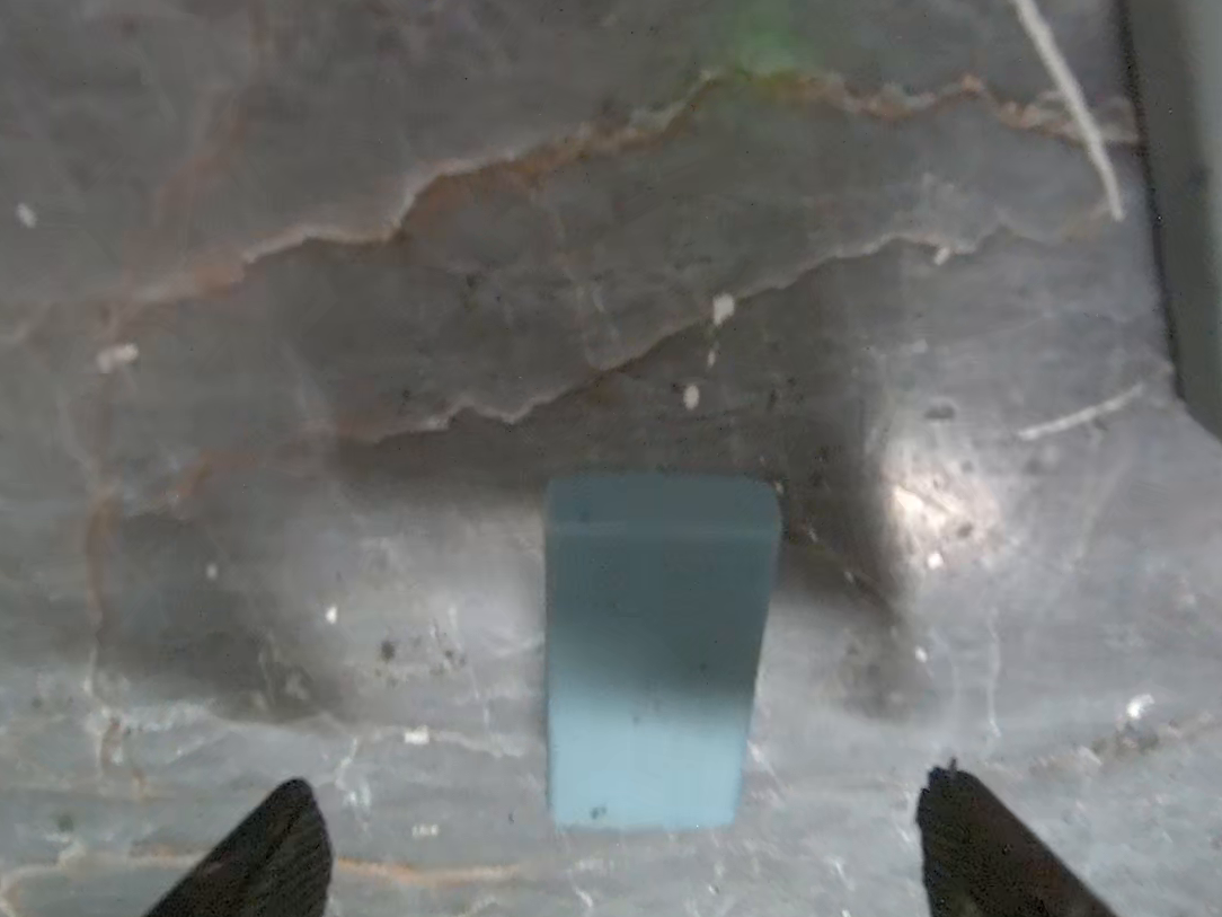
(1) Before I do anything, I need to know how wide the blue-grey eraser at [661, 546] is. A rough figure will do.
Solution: From the image, the width of the blue-grey eraser at [661, 546] is estimated at 1 inch.
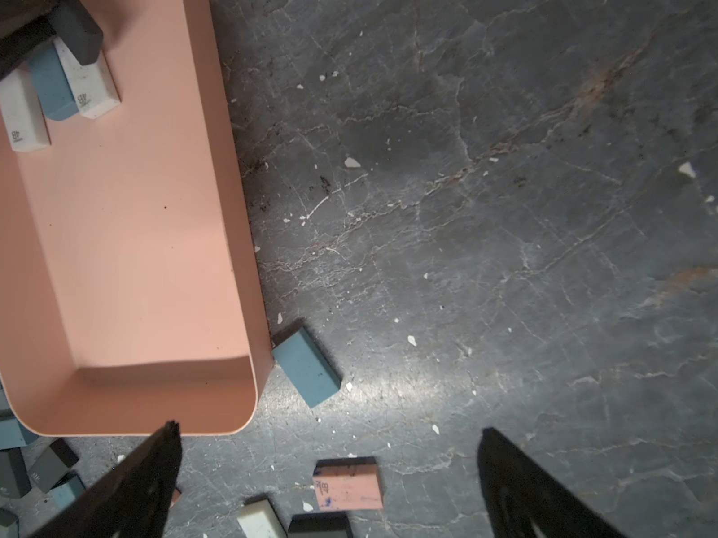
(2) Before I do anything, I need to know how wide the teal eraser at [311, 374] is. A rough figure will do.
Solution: From the image, the width of the teal eraser at [311, 374] is estimated at 1 inch.
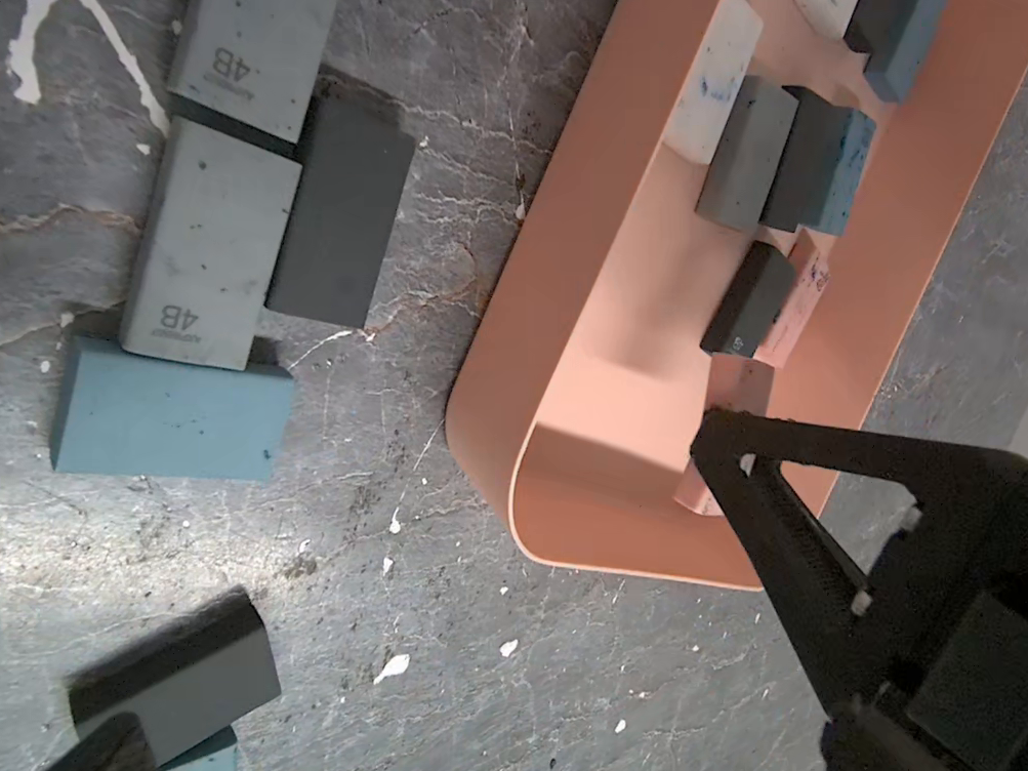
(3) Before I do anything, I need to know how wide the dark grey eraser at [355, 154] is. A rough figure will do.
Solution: From the image, the width of the dark grey eraser at [355, 154] is estimated at 1 inch.
